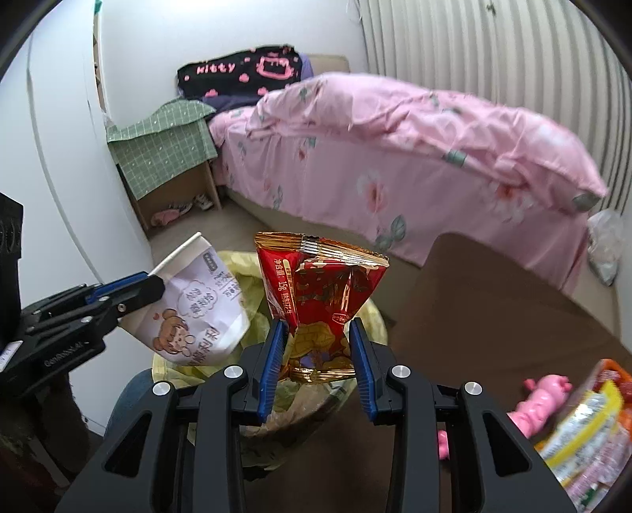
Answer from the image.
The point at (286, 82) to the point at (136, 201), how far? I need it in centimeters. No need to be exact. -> About 145 centimeters, straight-line.
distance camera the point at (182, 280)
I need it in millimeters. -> 163 millimeters.
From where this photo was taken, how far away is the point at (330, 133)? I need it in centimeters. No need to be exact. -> Approximately 58 centimeters.
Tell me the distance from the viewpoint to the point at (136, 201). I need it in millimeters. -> Looks like 1363 millimeters.
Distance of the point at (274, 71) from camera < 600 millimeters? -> No.
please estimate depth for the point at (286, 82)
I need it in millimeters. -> 1516 millimeters or so.
